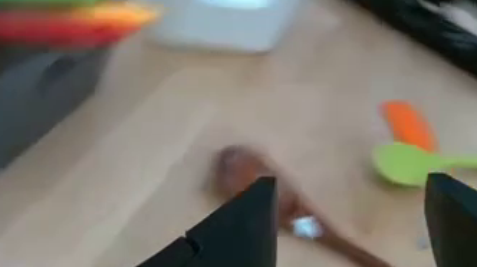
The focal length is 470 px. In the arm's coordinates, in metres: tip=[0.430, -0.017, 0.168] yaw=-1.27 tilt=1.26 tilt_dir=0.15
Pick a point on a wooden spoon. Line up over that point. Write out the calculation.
Wooden spoon: pixel (316, 234)
Spot straight below the gripper: below the image
Offset right in the image ≈ 0.072 m
Offset up in the image ≈ 0.110 m
Image right, in the arm's axes = (cos(yaw), sin(yaw)) = (cos(-1.27), sin(-1.27)) = (0.296, -0.955)
Image up, in the arm's axes = (-sin(yaw), cos(yaw)) = (0.955, 0.296)
Move = offset right × image right + offset up × image up = 0.072 × (0.296, -0.955) + 0.110 × (0.955, 0.296) = (0.126, -0.036) m
Target = tip + move = (0.430, -0.017) + (0.126, -0.036) = (0.556, -0.053) m
Distance to move = √(0.126² + (-0.036)²) = 0.131 m
Lined up already (within 0.02 m)? 0.131 ≥ 0.02, so no
